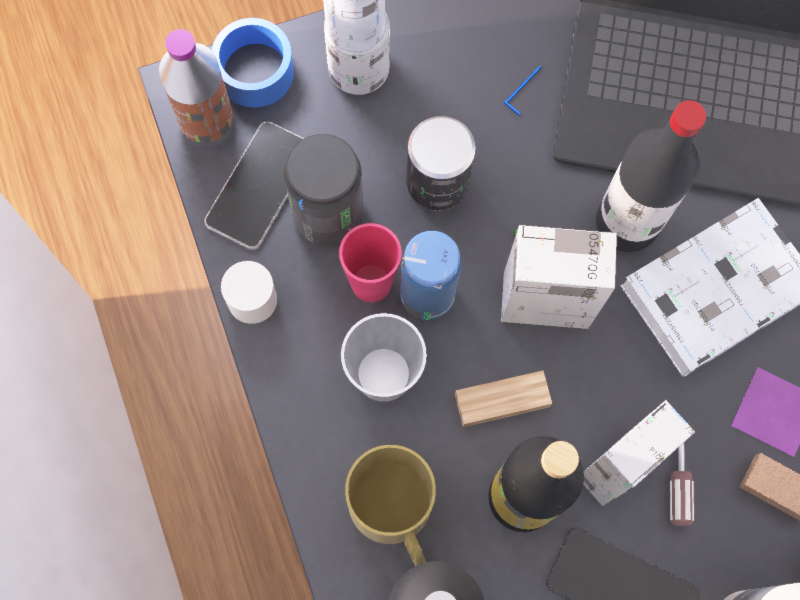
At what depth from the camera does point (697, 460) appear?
53.35 inches

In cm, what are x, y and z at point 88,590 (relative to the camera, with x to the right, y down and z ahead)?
(-35.6, 33.2, 138.9)

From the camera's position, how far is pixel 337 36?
1.34m

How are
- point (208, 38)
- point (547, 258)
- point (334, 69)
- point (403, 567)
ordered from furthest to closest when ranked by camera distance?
1. point (208, 38)
2. point (334, 69)
3. point (403, 567)
4. point (547, 258)

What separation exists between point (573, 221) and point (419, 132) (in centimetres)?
22.4

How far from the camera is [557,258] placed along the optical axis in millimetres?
1239

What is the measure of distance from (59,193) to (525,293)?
4.159 ft

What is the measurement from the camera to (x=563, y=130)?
4.746ft

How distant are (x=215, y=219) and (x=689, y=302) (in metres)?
0.55

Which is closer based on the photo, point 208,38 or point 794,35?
point 794,35

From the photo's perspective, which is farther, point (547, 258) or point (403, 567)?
point (403, 567)

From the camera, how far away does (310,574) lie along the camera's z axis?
1316 mm

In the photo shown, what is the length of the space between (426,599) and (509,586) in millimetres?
328

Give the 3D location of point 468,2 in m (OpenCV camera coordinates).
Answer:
(0.085, -0.368, 1.504)

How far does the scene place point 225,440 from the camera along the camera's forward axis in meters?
2.15

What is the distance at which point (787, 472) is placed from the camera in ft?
4.36

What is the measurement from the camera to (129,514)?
6.006 feet
